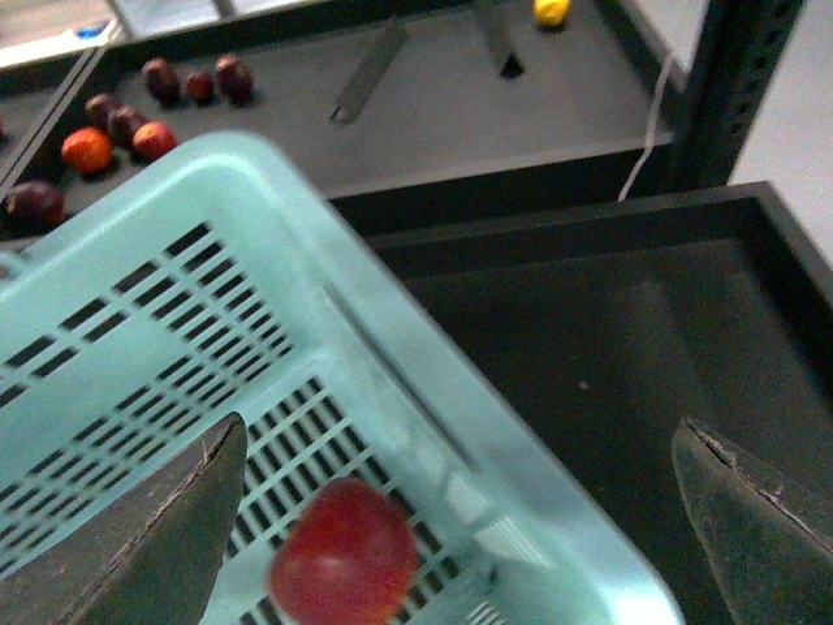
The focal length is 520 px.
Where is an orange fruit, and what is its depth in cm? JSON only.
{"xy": [87, 149], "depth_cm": 100.2}
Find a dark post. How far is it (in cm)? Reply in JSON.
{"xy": [736, 80], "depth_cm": 54.4}
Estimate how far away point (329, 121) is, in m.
1.00
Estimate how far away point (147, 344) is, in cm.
28.5
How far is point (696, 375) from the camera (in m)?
0.57
